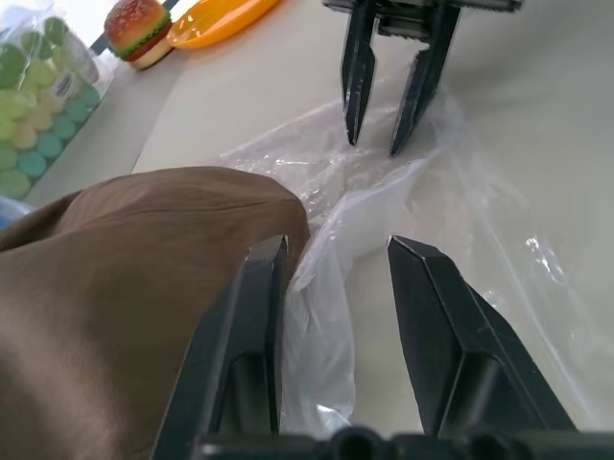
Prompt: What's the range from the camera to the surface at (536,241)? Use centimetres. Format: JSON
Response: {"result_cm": 13.7}

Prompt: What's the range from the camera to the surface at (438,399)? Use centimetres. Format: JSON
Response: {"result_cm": 6.9}

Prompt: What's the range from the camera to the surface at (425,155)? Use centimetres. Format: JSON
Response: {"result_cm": 18.3}

